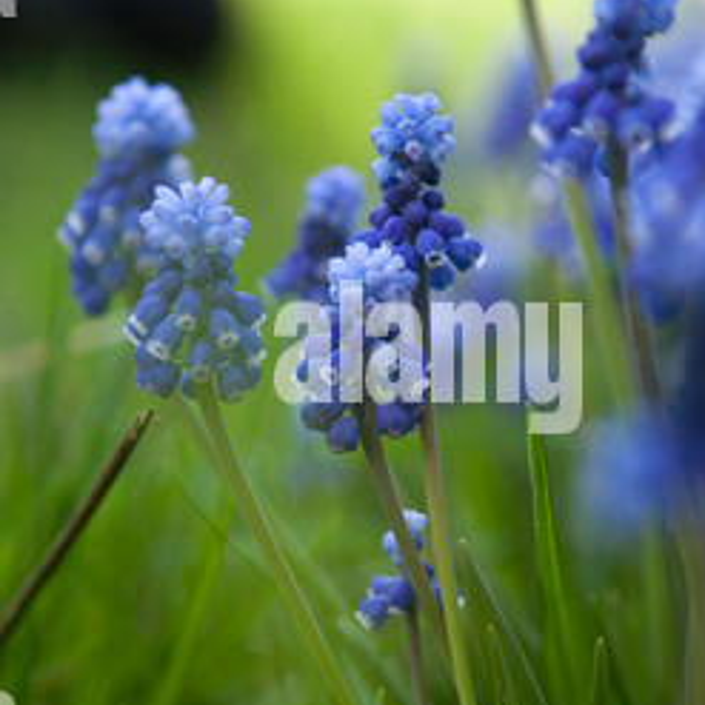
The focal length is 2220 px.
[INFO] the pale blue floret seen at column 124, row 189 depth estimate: 14.7 in
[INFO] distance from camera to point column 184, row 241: 12.0 in
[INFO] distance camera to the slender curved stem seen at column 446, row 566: 12.2 in
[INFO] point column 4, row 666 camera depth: 15.6 in
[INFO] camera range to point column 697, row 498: 11.9 in
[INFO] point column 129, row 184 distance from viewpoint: 14.7 in
